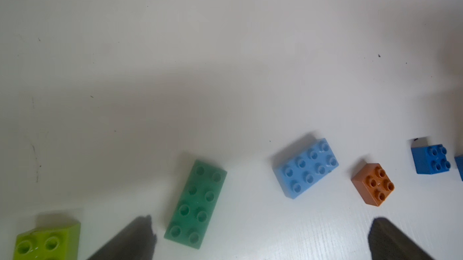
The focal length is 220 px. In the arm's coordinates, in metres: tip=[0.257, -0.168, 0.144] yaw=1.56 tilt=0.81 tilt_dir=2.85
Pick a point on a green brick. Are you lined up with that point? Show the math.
Green brick: pixel (195, 204)
Going straight down, the gripper lands at: (224, 199)
Gap right in the picture ≈ -0.027 m
Gap up in the picture ≈ -0.001 m
Picture right, in the arm's axes = (cos(yaw), sin(yaw)) = (cos(1.56), sin(1.56)) = (0.011, 1.000)
Picture up, in the arm's axes = (-sin(yaw), cos(yaw)) = (-1.000, 0.011)
Move = gap right × picture right + gap up × picture up = -0.027 × (0.011, 1.000) + (-0.001) × (-1.000, 0.011) = (0.001, -0.027) m
New position = tip + move = (0.257, -0.168) + (0.001, -0.027) = (0.258, -0.195) m
Length of the move = √(0.001² + (-0.027)²) = 0.027 m
Lined up (within 0.02 m)? 0.027 ≥ 0.02, so no
